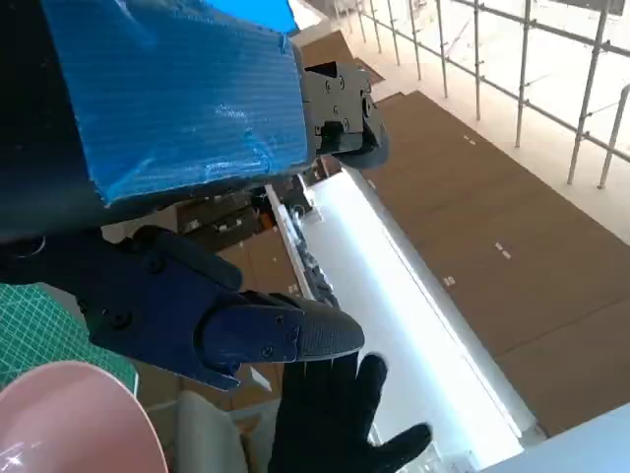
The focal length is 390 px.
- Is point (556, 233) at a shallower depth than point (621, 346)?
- Nope
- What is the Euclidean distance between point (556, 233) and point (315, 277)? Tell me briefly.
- Best guess: 4.5 ft.
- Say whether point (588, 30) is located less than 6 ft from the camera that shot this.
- Nope
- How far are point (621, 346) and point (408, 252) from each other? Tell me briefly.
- Estimated: 3.6 ft.
